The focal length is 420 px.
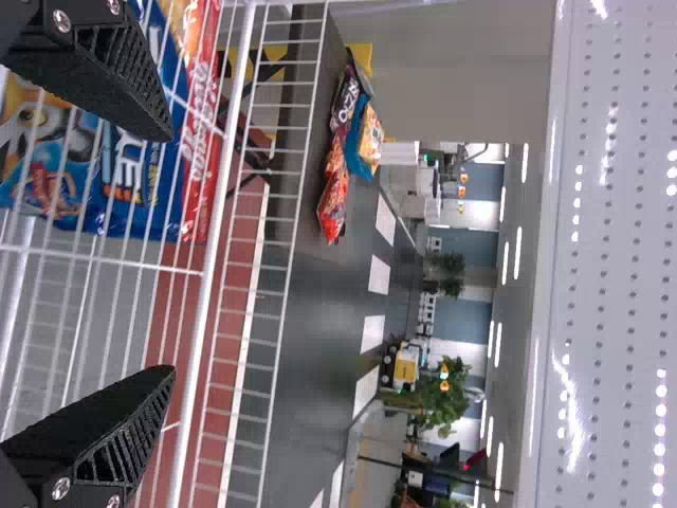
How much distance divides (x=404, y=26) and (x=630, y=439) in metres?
1.59

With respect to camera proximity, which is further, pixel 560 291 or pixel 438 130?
pixel 438 130

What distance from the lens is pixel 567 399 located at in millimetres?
370

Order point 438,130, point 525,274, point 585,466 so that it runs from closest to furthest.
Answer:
point 585,466
point 438,130
point 525,274

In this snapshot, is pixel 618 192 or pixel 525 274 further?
pixel 525 274

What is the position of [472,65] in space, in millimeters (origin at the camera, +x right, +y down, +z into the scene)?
(482, -699, 1549)

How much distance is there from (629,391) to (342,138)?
1192 mm

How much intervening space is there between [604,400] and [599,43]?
0.32 meters

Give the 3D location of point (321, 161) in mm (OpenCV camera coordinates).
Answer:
(-69, -284, 1311)

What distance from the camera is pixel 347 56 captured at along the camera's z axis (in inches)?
60.00

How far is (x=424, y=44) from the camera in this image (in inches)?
62.01

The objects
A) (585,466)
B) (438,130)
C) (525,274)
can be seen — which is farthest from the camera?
(525,274)

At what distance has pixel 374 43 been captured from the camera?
162.3cm

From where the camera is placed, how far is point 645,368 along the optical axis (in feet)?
1.19

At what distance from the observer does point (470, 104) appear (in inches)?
71.12

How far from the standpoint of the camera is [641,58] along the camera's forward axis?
37.0cm

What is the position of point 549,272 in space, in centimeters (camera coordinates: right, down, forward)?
(18.7, 1.9, 37.6)

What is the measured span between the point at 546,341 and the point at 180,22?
0.47 m

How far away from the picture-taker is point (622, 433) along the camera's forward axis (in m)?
0.36

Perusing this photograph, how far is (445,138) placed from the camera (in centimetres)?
216.3

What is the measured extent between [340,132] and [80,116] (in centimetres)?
106.0

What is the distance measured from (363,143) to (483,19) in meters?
0.65
